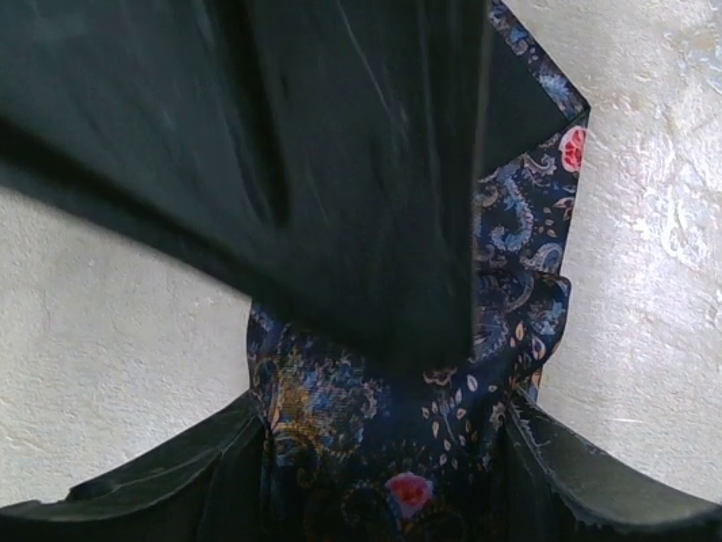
Input: Which has the larger distance to the camera, the spot at pixel <593, 480> or the spot at pixel <96, 270>?
Output: The spot at pixel <96, 270>.
Input: Find the depth of the spot at pixel <561, 316>. Report lengths in mm.
Output: 142 mm.
Input: Out of the spot at pixel <633, 286> and the spot at pixel <352, 110>, which one is the farther away?
Output: The spot at pixel <633, 286>.
Input: How far does the spot at pixel <352, 110> sit from the spot at pixel <96, 270> (mm)?
Output: 114 mm.
Input: Is the spot at pixel <573, 84> more than 200 mm from where the picture was taken?
Output: No.
Input: Camera distance of the spot at pixel <518, 94> (mm)?
Output: 147 mm.
